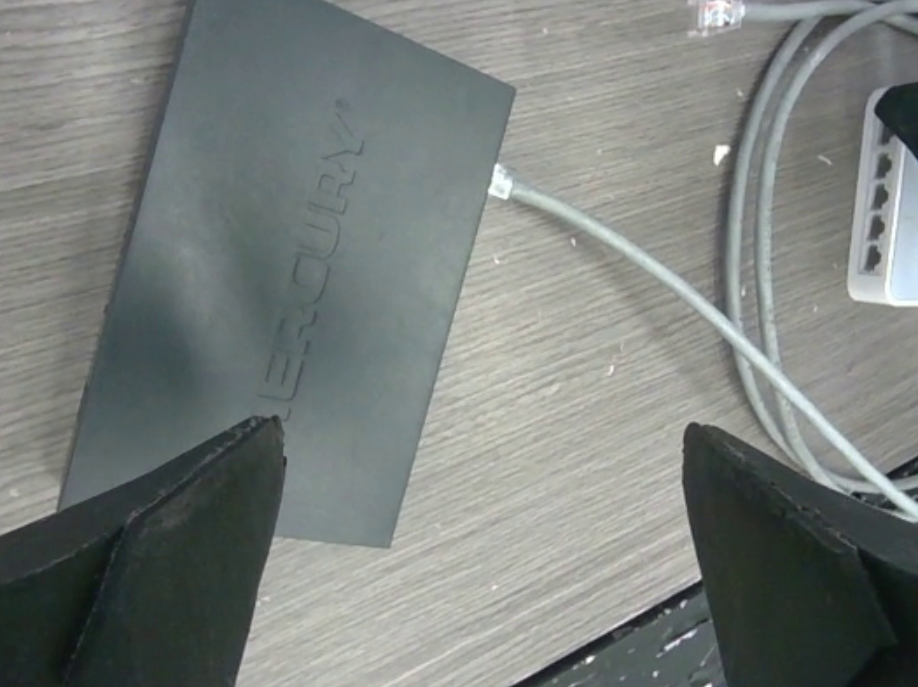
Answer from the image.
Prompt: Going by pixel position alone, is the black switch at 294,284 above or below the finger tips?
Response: Above.

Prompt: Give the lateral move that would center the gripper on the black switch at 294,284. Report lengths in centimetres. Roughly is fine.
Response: Left: 6 centimetres.

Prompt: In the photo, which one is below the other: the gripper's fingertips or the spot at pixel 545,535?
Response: The spot at pixel 545,535.

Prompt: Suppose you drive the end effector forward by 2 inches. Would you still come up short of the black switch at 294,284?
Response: Yes.

